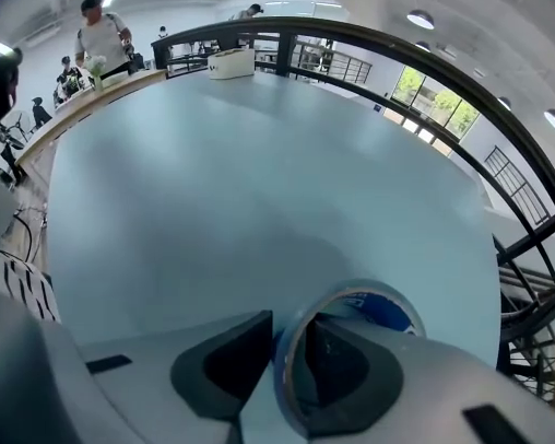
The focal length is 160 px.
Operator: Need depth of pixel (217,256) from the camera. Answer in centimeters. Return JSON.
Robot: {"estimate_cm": 14.3}
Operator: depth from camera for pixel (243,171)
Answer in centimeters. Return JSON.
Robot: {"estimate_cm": 21.1}
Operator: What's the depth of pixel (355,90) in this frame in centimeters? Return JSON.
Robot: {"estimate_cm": 52.3}
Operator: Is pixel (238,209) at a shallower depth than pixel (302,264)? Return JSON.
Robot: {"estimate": false}
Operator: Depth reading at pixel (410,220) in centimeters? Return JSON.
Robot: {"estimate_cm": 19.1}
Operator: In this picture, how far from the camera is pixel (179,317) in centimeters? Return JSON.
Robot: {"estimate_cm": 10.9}
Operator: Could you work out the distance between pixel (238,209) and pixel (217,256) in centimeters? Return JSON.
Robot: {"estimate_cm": 5.6}
